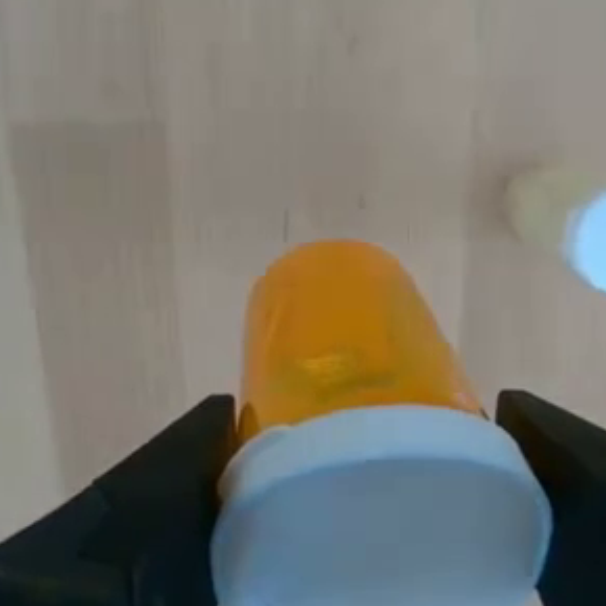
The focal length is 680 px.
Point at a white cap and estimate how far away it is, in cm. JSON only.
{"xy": [379, 544], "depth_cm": 8.3}
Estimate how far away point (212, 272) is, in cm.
21.8
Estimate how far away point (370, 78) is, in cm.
20.1
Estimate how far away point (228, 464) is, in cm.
8.9
